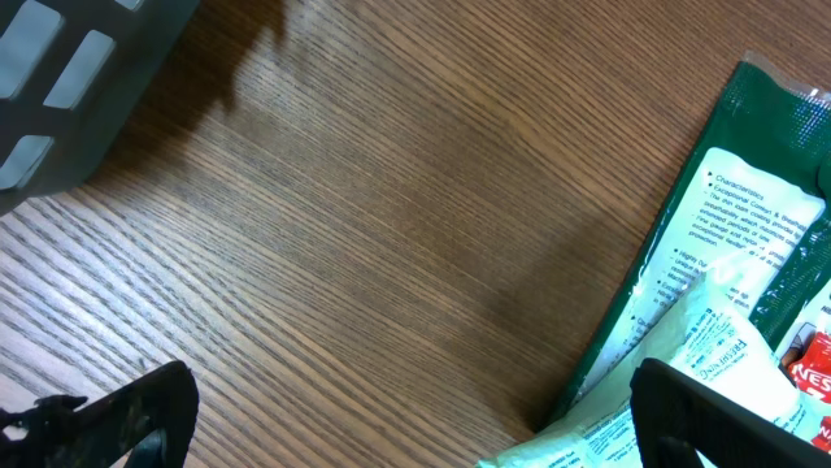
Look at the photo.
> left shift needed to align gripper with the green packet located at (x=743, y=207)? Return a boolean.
false
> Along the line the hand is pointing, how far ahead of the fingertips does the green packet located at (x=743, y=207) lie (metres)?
About 0.092 metres, forward only.
